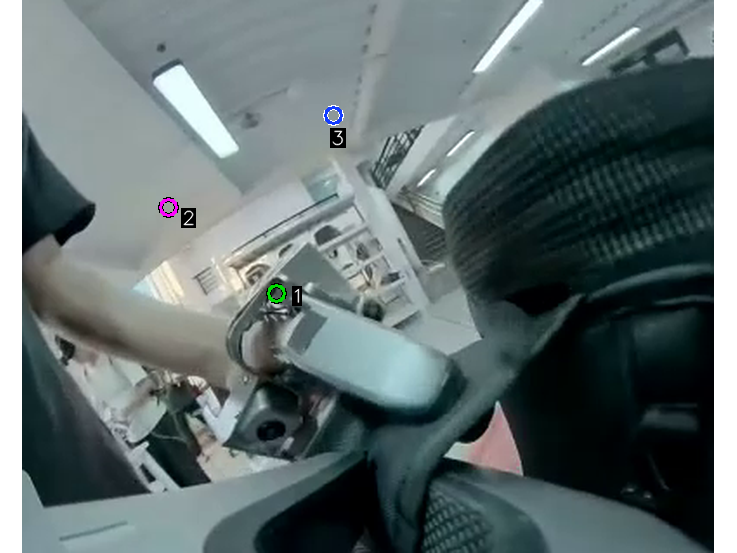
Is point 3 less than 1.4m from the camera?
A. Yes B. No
B
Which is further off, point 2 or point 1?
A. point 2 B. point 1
A
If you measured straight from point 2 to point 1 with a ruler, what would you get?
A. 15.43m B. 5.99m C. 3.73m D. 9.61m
C
